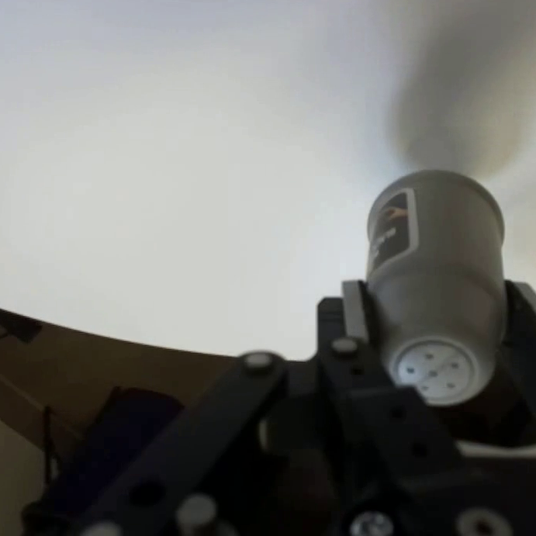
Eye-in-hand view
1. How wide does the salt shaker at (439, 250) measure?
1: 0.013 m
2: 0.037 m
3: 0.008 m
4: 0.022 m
2
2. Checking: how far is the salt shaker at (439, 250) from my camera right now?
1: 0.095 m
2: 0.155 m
2
